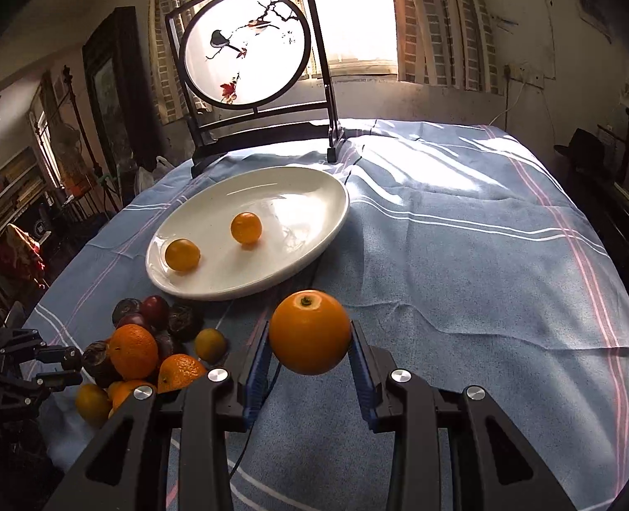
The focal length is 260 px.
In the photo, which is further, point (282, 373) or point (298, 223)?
point (298, 223)

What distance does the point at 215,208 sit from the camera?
367 millimetres

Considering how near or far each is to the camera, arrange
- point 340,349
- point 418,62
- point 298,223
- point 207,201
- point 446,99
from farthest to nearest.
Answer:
point 446,99, point 418,62, point 207,201, point 298,223, point 340,349

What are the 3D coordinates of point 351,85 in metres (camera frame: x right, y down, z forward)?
(0.172, -0.775, 0.972)

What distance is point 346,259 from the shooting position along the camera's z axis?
0.804 ft

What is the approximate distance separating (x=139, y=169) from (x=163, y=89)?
0.46 m

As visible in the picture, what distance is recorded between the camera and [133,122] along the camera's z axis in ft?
3.76

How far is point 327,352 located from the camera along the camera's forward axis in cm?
9.5

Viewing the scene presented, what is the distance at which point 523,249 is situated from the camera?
0.21 metres

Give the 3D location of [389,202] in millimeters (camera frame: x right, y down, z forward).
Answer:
(98, -70, 322)

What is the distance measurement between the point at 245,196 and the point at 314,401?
31.3 cm

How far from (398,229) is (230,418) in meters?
0.26

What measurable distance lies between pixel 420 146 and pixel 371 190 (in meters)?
0.24

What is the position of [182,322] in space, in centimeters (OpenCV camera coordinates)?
(-11.6, 5.9, 19.9)

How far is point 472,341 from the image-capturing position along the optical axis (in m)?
0.16

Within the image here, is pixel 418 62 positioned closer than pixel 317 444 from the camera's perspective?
No

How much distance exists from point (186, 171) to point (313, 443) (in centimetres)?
65.7

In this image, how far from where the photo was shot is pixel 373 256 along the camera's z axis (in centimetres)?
22.6

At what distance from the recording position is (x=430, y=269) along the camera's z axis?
0.22 metres

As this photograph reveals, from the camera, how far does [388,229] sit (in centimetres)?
26.9

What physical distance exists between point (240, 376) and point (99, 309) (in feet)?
1.06

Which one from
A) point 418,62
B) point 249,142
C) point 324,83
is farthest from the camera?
point 418,62

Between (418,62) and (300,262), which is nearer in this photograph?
(300,262)
